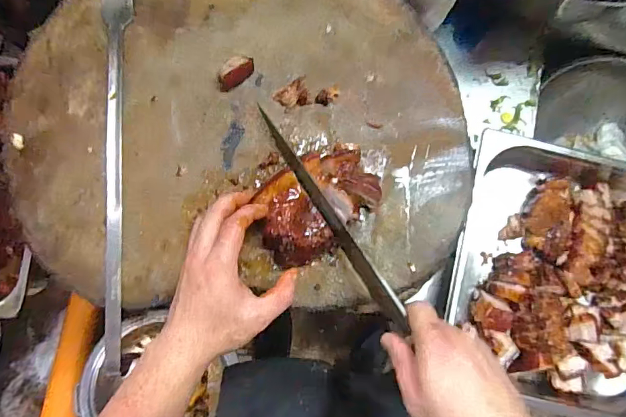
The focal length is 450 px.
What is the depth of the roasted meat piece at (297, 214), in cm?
44.4
